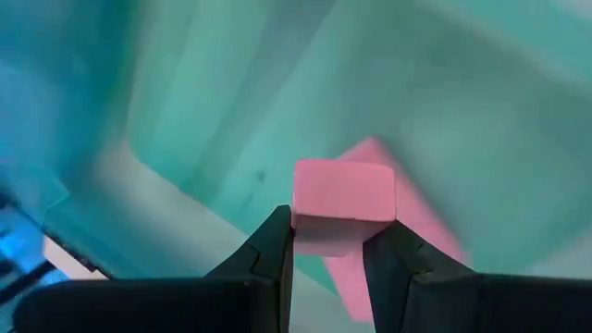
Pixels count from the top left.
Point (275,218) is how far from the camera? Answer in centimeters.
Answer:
About 9.3 centimeters from the camera.
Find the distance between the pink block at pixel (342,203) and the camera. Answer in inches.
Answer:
2.9 inches.
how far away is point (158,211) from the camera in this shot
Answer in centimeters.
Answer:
Roughly 20.5 centimeters from the viewpoint.
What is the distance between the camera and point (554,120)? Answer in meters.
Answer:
0.115 meters.
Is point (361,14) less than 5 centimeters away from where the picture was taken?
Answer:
no
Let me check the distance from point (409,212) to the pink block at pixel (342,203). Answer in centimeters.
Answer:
Roughly 8.1 centimeters in a straight line.
